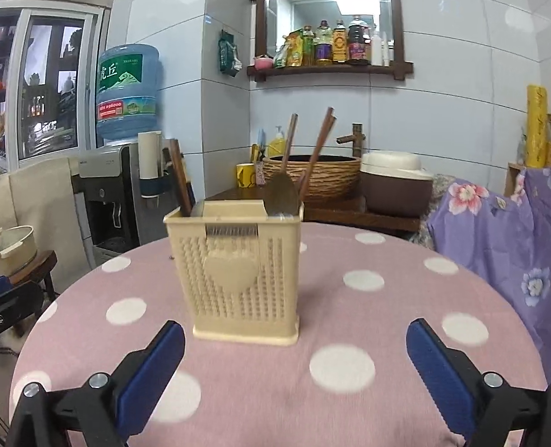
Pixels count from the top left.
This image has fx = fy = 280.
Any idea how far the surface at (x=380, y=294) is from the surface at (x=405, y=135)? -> 97.2 cm.
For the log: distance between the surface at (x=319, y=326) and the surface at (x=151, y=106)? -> 104.0 cm.
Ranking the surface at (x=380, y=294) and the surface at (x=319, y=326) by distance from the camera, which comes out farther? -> The surface at (x=380, y=294).
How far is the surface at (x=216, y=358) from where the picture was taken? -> 28.5 cm.
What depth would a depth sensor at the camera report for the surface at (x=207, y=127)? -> 105.6 cm.
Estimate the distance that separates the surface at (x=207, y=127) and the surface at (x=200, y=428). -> 105.5 cm.
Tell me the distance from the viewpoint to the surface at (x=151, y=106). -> 96.9 cm.
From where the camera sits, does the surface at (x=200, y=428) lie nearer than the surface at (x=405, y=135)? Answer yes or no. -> Yes.
